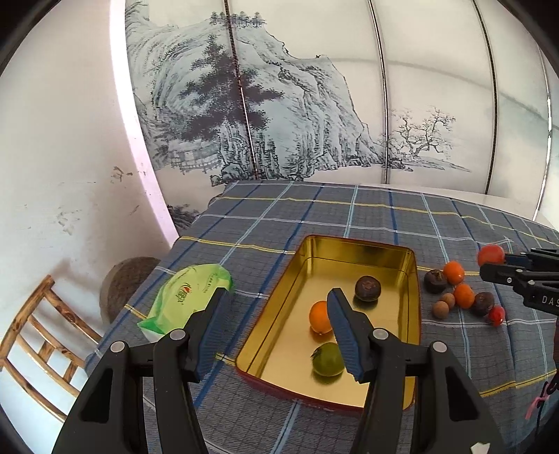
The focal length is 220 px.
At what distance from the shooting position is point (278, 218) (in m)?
0.504

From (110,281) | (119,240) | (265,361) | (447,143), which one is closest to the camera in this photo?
(265,361)

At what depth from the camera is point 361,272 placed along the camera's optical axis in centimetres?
32.6

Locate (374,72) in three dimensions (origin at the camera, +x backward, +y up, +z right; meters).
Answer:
(-0.509, 0.553, 0.323)

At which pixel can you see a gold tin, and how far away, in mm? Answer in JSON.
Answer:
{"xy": [413, 279], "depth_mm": 249}

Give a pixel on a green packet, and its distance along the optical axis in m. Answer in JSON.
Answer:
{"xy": [182, 297], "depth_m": 0.250}

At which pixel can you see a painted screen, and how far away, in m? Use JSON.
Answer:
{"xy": [279, 104], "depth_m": 0.633}

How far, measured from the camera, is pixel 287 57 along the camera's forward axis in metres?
0.527

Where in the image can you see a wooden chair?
(25, 309)

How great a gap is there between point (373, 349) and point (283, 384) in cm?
18.2

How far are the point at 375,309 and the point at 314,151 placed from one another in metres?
0.609

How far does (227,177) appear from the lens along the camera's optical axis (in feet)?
2.711

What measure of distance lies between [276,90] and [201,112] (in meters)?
0.293

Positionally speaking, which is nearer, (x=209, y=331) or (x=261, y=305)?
(x=209, y=331)

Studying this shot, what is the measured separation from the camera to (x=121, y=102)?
0.639 m

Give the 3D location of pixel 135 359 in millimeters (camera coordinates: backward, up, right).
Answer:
(-60, -48, -56)

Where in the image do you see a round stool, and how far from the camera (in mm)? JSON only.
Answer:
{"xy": [122, 283], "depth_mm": 688}

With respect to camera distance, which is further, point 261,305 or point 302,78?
point 302,78

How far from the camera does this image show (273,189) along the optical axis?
657mm

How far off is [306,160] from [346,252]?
0.508m

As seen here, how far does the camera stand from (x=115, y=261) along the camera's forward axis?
74.7cm

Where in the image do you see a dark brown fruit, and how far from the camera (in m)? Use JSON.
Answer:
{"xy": [367, 287], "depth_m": 0.269}

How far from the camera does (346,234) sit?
41.8 centimetres
